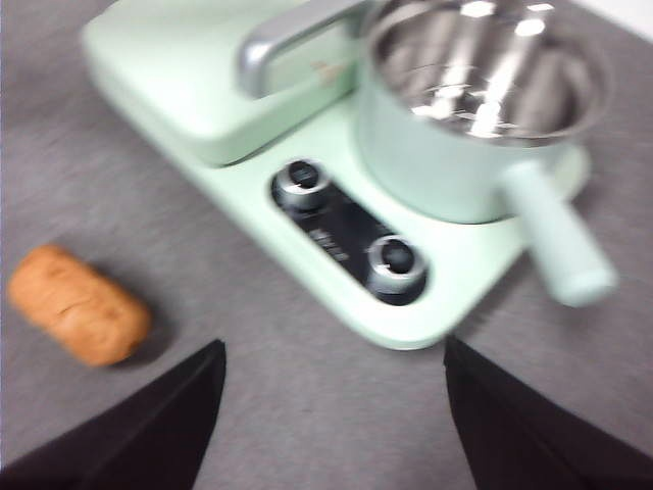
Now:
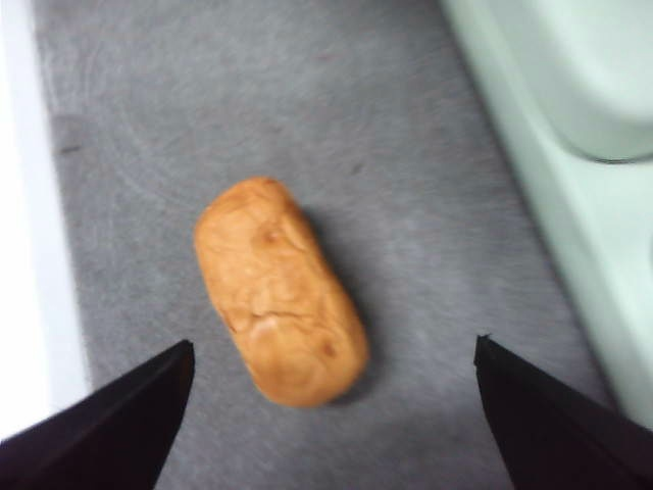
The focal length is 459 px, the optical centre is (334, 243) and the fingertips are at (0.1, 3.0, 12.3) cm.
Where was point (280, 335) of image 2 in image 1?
[76, 316]
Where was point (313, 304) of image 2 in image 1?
[91, 293]
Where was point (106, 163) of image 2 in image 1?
out of view
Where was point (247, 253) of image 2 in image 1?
[40, 285]
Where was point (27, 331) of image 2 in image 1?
out of view
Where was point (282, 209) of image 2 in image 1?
[55, 256]
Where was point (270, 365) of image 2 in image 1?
[78, 336]
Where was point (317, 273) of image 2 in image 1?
[87, 277]
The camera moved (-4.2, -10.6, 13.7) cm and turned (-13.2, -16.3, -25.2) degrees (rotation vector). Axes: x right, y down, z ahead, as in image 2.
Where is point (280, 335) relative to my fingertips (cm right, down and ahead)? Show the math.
Same point in image 1: (76, 316)
Lens distortion: small
With the camera's turn undone = (76, 316) rotated by (13.2, 16.3, 25.2) degrees = (238, 131)
Parallax in y = 131 - 335 = -204 px
Pixels from centre = 131 - 243 = -112 px
Depth = (focal length · move down - pixels from centre · move ahead) / parallax = (459 · (-10.6) - (-112) · 13.7) / (-204) = (-4865.4 - (-1534.4)) / (-204) = -3331 / (-204) = 16.3 cm
Right of the camera = (x - centre x) · depth / focal length = (280 - 334) · 16.3 / 459 = -1.9 cm
Down from the camera = (y - centre y) · depth / focal length = (335 - 243) · 16.3 / 459 = 3.3 cm
Offset = (right, down, depth) - fingertips = (-1.9, 3.3, 16.3) - (0.1, 3.0, 12.3) = (-2.0, 0.3, 4.0) cm
Between the fingers? no
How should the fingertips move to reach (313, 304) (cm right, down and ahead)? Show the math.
Same point in image 1: (91, 293)
Lens distortion: small
With the camera's turn undone = (91, 293) rotated by (13.2, 16.3, 25.2) degrees = (257, 116)
Parallax in y = 116 - 304 = -188 px
Pixels from centre = 116 - 243 = -127 px
Depth = (focal length · move down - pixels from centre · move ahead) / parallax = (459 · (-10.6) - (-127) · 13.7) / (-188) = (-4865.4 - (-1739.9)) / (-188) = -3125.5 / (-188) = 16.6 cm
Right of the camera = (x - centre x) · depth / focal length = (313 - 334) · 16.6 / 459 = -0.8 cm
Down from the camera = (y - centre y) · depth / focal length = (304 - 243) · 16.6 / 459 = 2.2 cm
Offset = (right, down, depth) - fingertips = (-0.8, 2.2, 16.6) - (0.1, 3.0, 12.3) = (-0.9, -0.8, 4.3) cm
Between the fingers? no
